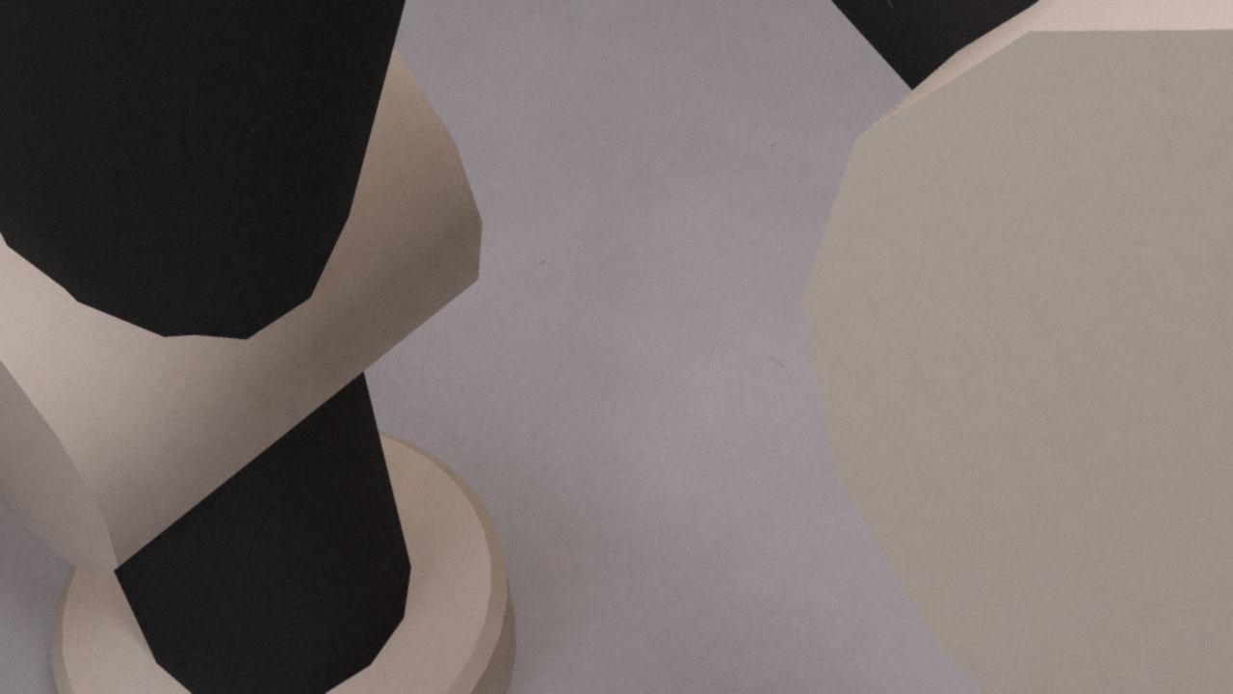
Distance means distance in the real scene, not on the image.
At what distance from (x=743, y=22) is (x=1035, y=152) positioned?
0.583 meters

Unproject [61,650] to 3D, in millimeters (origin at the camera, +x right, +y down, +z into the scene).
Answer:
(-150, 82, 474)

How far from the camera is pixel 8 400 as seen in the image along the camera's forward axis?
33.5cm

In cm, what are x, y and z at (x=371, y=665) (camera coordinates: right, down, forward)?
(-6.5, 8.4, 46.5)

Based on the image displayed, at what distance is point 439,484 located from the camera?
0.504 metres

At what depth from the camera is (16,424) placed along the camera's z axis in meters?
0.342

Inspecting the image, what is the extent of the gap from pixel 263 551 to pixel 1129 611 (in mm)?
293

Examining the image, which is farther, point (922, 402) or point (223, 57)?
point (223, 57)

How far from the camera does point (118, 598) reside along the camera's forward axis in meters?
0.484

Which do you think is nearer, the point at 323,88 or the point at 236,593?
the point at 323,88

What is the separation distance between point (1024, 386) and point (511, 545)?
1.322ft

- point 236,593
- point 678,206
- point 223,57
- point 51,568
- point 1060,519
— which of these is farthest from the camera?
point 678,206

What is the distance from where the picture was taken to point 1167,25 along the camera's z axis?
0.108m

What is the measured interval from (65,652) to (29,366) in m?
0.174

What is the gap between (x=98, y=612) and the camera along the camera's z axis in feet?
1.578

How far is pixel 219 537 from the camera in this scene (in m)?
0.403

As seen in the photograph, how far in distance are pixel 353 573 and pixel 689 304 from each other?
0.635 ft

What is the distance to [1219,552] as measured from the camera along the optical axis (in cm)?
13.4

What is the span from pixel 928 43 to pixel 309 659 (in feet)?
1.107

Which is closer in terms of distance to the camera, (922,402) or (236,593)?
(922,402)

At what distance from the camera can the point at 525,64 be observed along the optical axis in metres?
0.683

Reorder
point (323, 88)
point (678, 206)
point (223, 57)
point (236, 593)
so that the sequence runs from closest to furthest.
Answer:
point (223, 57), point (323, 88), point (236, 593), point (678, 206)

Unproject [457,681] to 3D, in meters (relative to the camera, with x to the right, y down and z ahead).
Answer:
(-0.042, 0.088, 0.461)
